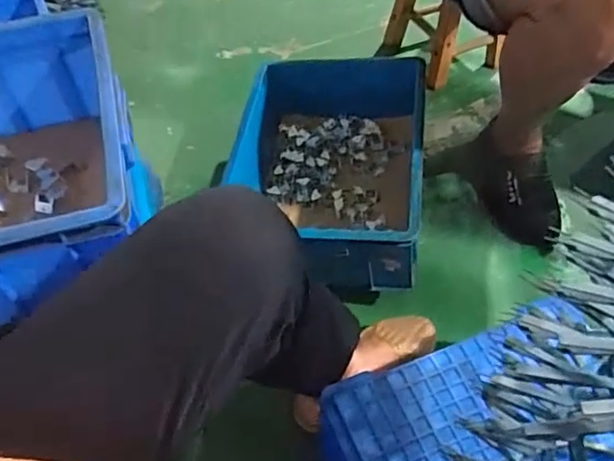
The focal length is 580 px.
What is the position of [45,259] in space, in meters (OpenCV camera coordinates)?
(-0.219, 0.025, 0.486)

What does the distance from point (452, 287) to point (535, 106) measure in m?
0.294

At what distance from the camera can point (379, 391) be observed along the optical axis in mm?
653

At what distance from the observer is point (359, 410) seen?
2.113 ft

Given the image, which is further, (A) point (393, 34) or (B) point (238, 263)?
(A) point (393, 34)

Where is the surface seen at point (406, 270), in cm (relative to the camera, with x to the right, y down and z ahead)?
(14.2, 5.7, 82.4)

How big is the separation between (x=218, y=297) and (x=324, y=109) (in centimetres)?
69.4

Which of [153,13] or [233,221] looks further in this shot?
[153,13]

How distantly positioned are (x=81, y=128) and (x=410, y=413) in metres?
0.514

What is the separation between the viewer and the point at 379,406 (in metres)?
0.646

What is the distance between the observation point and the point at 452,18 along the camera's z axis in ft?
3.665

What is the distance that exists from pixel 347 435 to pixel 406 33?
91.8cm

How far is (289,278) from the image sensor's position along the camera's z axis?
426 mm

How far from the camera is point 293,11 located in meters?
1.337

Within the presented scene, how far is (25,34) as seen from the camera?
0.626 m

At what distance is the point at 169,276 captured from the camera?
16.71 inches

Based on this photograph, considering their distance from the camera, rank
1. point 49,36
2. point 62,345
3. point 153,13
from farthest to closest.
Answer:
point 153,13, point 49,36, point 62,345

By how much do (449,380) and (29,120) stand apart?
587 mm

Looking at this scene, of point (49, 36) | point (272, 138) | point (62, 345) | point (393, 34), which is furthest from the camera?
point (393, 34)

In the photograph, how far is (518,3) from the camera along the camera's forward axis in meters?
0.710

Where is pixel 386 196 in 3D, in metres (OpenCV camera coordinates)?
(0.142, -0.061, 1.025)

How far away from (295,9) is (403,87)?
1.630ft

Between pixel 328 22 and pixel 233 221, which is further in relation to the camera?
pixel 328 22
